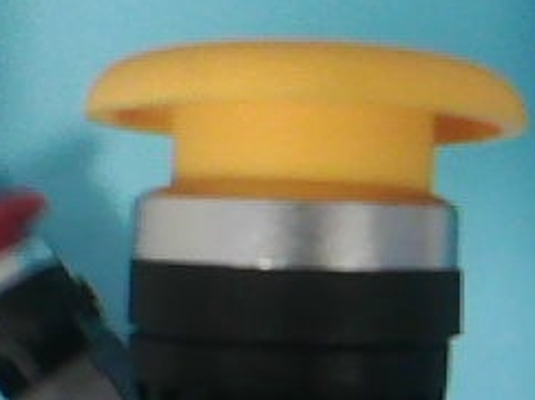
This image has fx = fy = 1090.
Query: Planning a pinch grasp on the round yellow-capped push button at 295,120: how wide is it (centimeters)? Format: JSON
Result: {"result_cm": 1.3}
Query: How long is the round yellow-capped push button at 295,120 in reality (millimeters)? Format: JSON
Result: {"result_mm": 42}
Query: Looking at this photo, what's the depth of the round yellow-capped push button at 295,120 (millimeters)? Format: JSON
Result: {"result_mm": 95}
